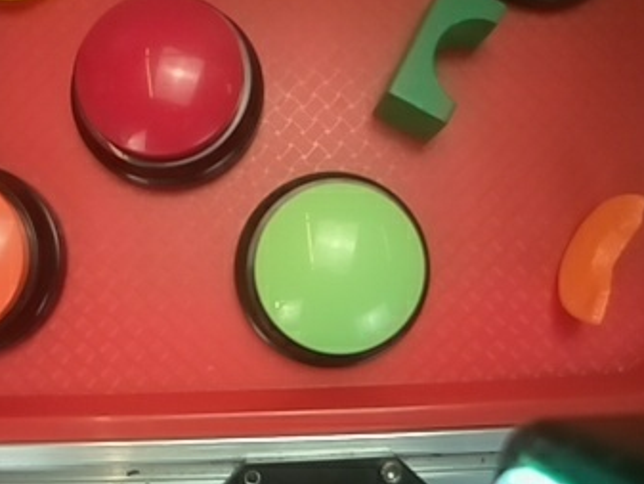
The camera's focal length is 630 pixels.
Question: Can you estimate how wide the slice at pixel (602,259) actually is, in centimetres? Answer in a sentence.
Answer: The width of the slice at pixel (602,259) is 2.2 centimetres.

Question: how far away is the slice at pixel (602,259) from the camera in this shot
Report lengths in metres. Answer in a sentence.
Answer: The slice at pixel (602,259) appears at a camera distance of 0.275 metres.

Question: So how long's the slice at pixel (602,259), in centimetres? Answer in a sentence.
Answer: Judging from the image, the slice at pixel (602,259) is about 5.8 centimetres long.

